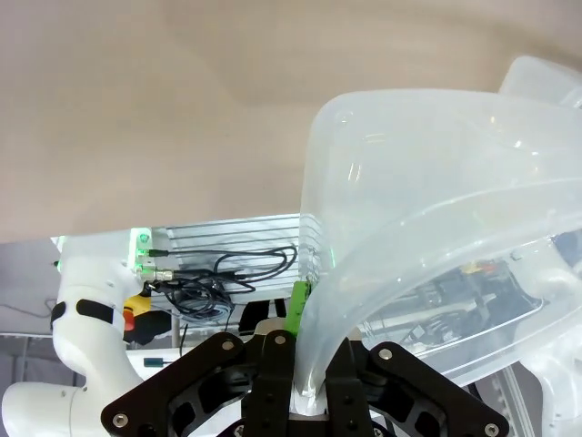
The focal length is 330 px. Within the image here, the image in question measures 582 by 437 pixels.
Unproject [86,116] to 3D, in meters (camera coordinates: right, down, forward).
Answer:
(-0.172, -0.089, 0.231)

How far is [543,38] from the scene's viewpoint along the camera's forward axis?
229 mm

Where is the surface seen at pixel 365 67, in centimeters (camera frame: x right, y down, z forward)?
(6.2, -12.9, 24.9)

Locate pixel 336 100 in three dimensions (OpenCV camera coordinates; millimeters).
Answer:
(38, -103, 263)

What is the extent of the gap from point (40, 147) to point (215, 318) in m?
0.611

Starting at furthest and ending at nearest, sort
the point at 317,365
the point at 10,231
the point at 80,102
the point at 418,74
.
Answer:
the point at 10,231 → the point at 418,74 → the point at 80,102 → the point at 317,365

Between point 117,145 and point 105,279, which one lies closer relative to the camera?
point 117,145

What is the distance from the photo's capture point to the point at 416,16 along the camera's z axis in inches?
8.48

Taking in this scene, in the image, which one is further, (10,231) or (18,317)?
(18,317)

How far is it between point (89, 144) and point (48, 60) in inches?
3.49

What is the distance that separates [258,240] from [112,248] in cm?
27.9

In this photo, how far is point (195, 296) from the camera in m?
0.703

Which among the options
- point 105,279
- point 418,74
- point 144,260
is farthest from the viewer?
point 144,260

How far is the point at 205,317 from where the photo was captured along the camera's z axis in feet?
2.471

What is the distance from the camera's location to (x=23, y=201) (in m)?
0.278

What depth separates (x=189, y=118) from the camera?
0.848 ft

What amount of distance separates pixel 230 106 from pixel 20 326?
11.174 ft

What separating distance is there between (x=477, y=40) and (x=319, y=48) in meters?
0.151

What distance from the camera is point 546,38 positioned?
0.229 m

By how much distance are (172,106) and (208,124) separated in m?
0.035

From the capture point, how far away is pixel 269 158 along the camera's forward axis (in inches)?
12.18

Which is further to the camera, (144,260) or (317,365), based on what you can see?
(144,260)

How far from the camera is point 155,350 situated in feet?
2.536
